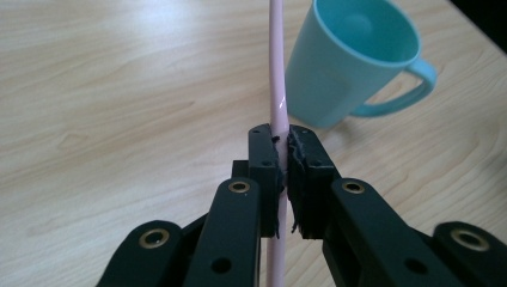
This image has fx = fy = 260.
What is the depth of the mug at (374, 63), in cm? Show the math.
True size ~ 10.7 cm
Edge pixels: (288, 63), (428, 63)
Apparent size = 428 - 288 = 140 px
Depth = focal length * true size / apparent size = 260 * 10.7 / 140 = 19.9 cm
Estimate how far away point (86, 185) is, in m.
0.188
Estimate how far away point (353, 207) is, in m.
0.065
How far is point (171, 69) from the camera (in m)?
0.253
